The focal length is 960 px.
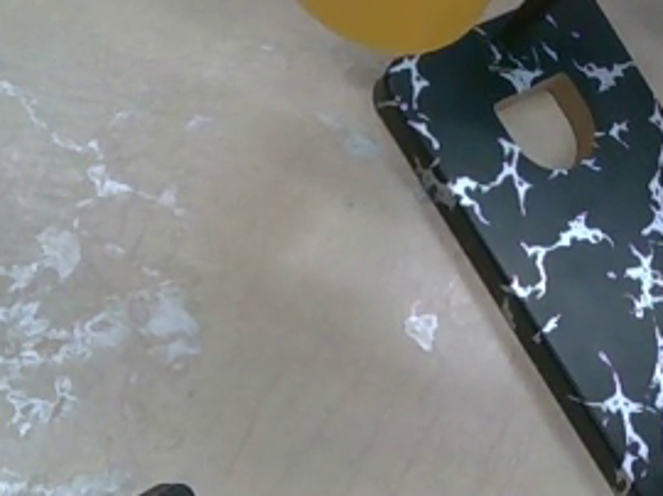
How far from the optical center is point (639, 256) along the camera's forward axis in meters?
0.460

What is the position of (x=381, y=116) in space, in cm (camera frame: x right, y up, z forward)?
(2.5, 6.2, 46.5)

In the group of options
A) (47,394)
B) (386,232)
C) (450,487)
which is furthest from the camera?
(386,232)

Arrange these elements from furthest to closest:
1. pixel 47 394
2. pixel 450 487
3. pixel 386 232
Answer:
pixel 386 232 > pixel 450 487 > pixel 47 394

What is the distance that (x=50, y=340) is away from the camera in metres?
0.396

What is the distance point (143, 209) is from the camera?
42.3 cm

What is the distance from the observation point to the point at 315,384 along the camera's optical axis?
0.417 metres

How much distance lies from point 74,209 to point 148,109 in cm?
5.6

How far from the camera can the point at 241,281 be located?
1.388 ft

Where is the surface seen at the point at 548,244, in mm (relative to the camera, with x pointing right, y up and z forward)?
(103, 2, 449)

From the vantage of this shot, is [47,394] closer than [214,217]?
Yes

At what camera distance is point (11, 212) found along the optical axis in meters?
0.408

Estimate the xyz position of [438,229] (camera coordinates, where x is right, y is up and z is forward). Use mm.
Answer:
(51, 9, 456)

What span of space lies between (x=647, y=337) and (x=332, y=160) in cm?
17.2

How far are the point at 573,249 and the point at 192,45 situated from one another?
0.645 feet

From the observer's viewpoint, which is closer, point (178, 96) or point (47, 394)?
point (47, 394)

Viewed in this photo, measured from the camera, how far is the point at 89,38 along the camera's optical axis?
0.441m

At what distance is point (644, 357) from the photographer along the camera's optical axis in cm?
44.2

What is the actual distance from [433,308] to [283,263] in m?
0.071

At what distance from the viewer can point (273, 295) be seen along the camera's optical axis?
16.72 inches

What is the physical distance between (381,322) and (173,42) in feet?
0.505

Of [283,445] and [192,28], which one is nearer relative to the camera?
[283,445]

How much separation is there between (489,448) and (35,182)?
0.727 ft
